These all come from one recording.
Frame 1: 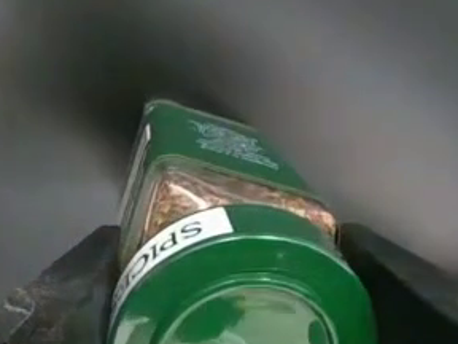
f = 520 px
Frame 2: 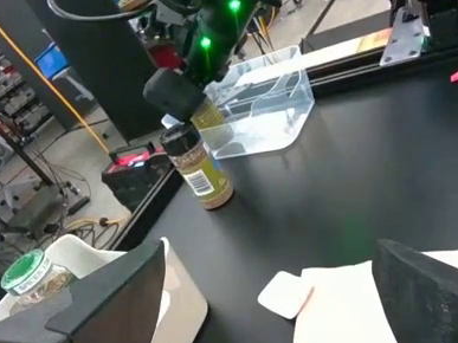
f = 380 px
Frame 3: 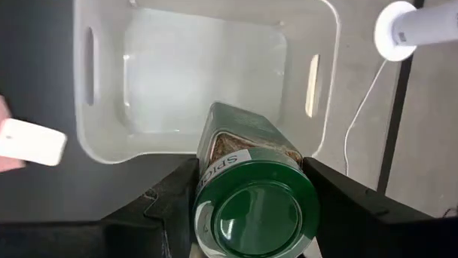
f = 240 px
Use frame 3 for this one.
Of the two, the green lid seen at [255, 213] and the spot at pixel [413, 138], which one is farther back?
Probably the spot at pixel [413, 138].
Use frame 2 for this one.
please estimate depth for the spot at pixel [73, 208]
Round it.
Roughly 120 inches.
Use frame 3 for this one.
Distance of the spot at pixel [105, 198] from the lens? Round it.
The spot at pixel [105, 198] sits about 10 inches away.
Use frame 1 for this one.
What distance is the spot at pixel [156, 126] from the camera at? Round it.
Looks like 6 inches.
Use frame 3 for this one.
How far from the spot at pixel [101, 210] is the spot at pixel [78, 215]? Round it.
roughly 1 inch
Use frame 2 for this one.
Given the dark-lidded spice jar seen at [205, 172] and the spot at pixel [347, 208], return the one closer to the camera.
That would be the spot at pixel [347, 208].
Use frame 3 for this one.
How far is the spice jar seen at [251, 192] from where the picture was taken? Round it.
I'd say 3 inches.
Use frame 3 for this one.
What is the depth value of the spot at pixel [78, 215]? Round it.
The depth is 10 inches.
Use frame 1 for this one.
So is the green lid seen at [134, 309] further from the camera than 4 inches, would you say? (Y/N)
N.
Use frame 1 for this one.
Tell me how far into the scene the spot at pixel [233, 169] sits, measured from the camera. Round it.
4 inches or so.
